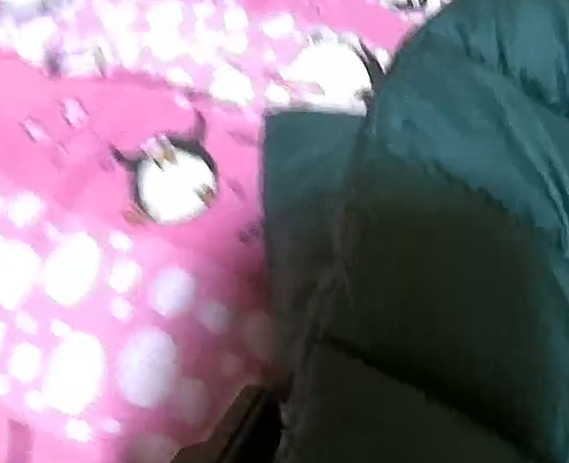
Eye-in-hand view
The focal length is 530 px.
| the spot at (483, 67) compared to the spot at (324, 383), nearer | the spot at (324, 383) |
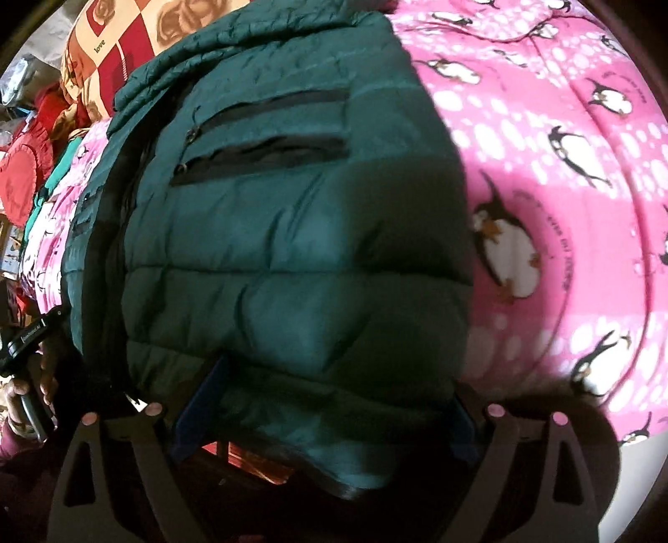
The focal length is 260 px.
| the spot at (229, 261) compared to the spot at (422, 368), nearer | the spot at (422, 368) |
